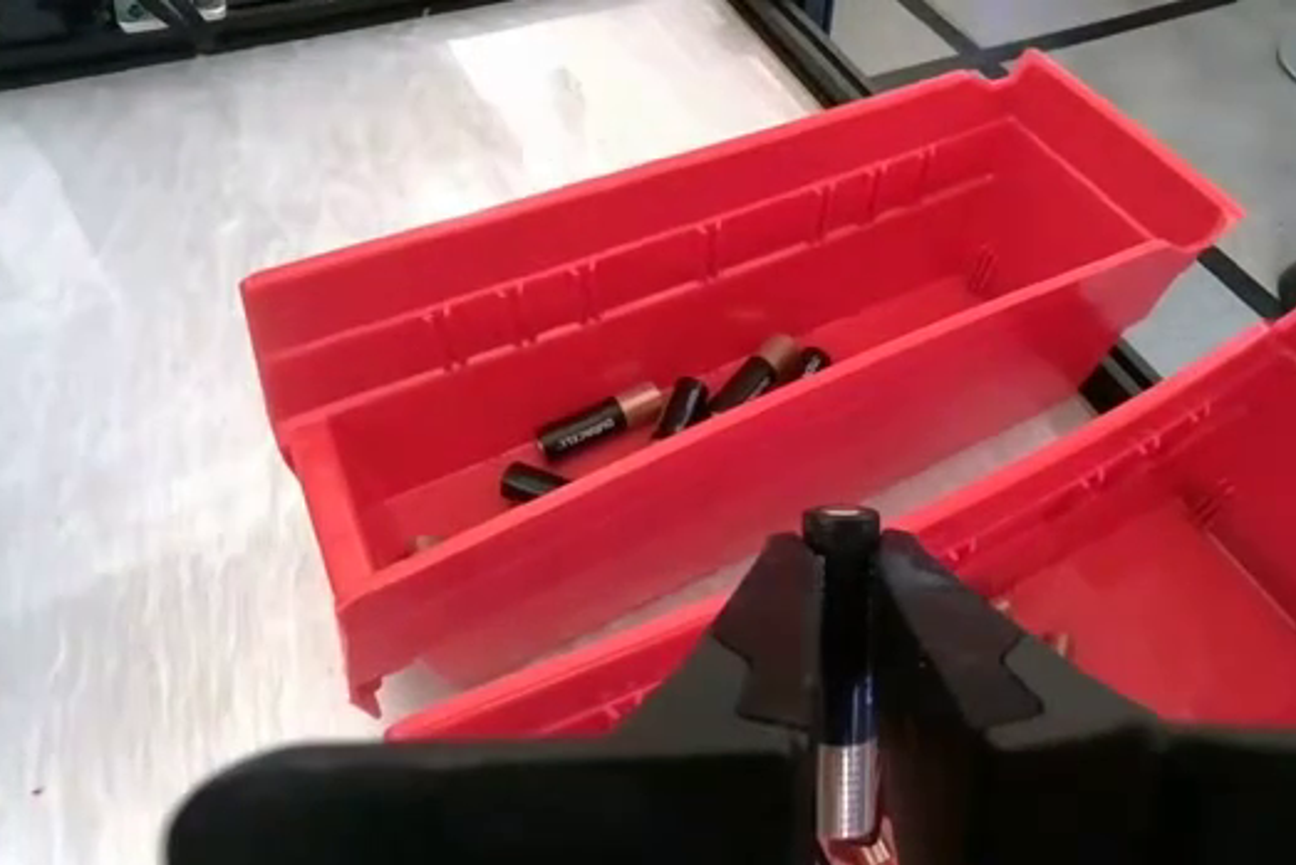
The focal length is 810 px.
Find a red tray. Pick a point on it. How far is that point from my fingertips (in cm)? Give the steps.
Where the fingertips would meet: at (836, 578), depth ≈ 10.9 cm
Red tray: at (945, 231), depth ≈ 34.6 cm
Ahead = object depth − fingertip depth = 34.6 − 10.9 = 23.7 cm
Right of the fingertips ≈ 7.0 cm
Down from the fingertips ≈ -10.9 cm
Straight-line distance = √(ahead² + right² + down²) = √(23.7² + 7.0² + (-10.9)²) = 27.0 cm
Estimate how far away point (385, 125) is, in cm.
41.9
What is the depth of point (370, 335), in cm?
23.8
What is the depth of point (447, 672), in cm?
22.7
